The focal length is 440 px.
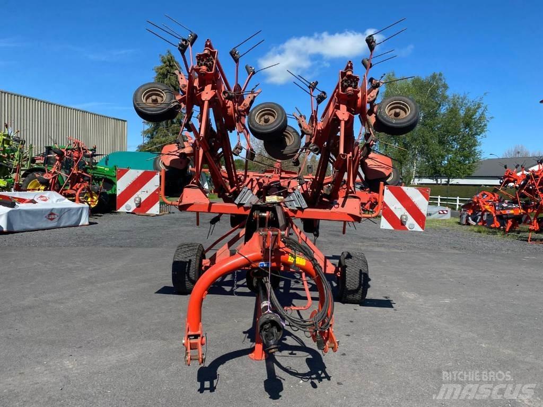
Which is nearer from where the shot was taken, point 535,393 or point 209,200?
point 535,393

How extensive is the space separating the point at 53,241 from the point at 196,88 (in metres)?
7.76

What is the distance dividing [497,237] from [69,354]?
14.1m

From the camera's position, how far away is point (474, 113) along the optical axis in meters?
38.6

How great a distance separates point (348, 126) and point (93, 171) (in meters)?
15.4

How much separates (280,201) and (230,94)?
1.24m

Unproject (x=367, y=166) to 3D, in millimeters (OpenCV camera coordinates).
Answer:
(1199, -462, 5492)

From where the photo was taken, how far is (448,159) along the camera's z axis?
38281 millimetres

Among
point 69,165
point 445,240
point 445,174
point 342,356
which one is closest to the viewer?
point 342,356

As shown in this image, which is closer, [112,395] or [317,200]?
[112,395]

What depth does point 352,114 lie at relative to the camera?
4.46m

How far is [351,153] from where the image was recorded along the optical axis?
4535 millimetres

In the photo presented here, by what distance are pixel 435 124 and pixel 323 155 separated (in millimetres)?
36859

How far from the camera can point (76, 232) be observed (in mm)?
12172

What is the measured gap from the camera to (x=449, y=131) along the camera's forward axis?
3831 cm

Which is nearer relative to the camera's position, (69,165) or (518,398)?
(518,398)

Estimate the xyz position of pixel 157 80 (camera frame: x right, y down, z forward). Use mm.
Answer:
(-9000, -9756, 34688)

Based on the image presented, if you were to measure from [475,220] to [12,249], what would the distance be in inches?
669

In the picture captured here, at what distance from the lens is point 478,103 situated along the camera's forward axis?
1527 inches

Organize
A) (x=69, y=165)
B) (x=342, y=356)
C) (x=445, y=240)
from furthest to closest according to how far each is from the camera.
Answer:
(x=69, y=165), (x=445, y=240), (x=342, y=356)

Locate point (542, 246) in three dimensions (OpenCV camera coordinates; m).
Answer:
(7.66, 1.22, 12.38)

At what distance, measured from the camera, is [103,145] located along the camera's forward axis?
110 feet

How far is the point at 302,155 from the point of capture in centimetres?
580
